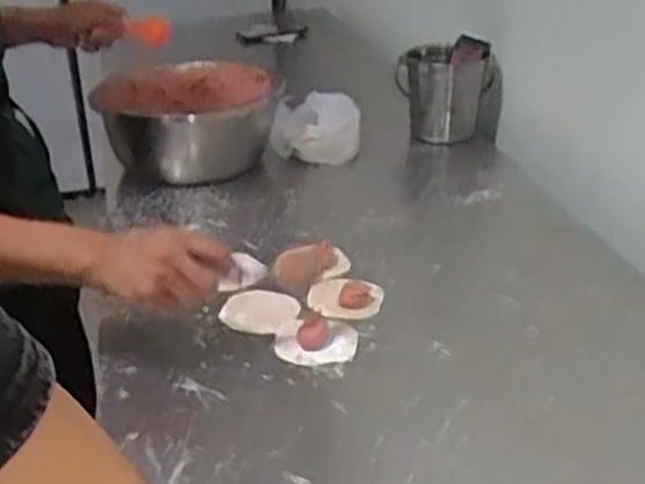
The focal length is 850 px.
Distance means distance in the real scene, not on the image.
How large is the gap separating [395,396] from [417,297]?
0.205 metres

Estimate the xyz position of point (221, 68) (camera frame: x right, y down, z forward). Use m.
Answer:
(-0.163, -0.279, 1.369)

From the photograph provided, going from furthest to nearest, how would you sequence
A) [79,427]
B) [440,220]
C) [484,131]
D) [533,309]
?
[484,131]
[440,220]
[533,309]
[79,427]

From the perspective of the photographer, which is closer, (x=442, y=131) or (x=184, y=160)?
(x=184, y=160)

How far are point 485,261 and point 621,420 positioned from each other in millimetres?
241

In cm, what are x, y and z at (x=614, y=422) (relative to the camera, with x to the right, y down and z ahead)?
(26.5, 16.4, 78.9)

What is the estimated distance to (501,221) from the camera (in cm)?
99.6

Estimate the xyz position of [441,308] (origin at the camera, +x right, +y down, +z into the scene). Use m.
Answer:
(0.134, 0.075, 0.969)

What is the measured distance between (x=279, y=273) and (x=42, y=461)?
0.760 meters

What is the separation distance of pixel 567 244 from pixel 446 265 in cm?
13.7

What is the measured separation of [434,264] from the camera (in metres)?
1.009

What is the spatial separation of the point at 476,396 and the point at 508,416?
3.6cm

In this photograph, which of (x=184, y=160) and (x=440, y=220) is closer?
(x=440, y=220)

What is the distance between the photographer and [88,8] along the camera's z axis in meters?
1.298

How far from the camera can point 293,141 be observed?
4.541ft

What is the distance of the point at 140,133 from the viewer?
132.2cm

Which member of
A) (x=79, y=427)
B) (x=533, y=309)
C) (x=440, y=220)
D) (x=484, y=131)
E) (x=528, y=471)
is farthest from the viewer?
(x=484, y=131)

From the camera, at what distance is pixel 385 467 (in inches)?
27.44

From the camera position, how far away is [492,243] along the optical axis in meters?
0.971

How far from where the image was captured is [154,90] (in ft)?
4.579

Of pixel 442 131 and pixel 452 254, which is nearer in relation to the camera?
pixel 452 254

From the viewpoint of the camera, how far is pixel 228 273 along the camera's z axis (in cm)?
83.1

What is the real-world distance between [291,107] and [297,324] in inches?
25.37
